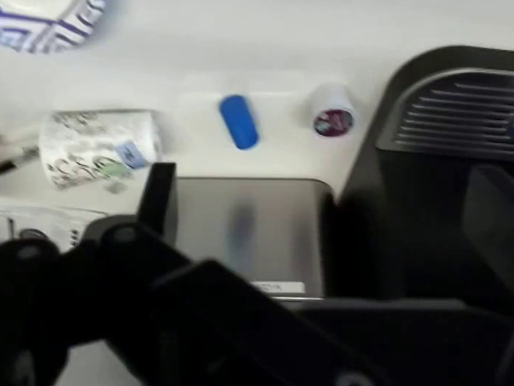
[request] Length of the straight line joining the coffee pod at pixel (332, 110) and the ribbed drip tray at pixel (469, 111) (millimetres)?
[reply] approximately 135 mm
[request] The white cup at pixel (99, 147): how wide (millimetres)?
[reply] approximately 76 mm
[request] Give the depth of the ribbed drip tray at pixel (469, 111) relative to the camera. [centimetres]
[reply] approximately 52.9 cm
